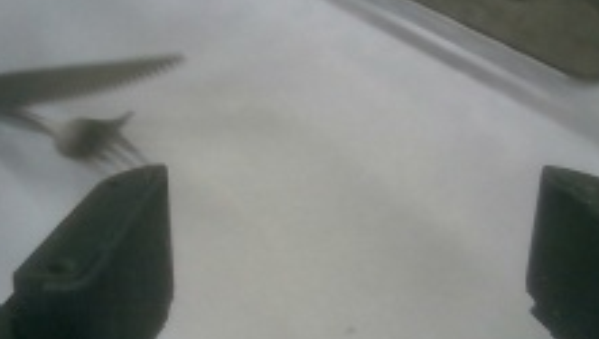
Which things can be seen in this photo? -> A serrated blade, a fork, two dark gripper fingers and a pale surface with a brownish area at the top right corner.
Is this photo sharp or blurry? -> The photo is blurry, with soft edges and little fine detail.
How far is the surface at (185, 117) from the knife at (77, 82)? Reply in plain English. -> It's about 5 cm.
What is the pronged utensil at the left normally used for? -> Picking up food
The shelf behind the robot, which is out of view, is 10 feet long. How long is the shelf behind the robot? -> 10 feet
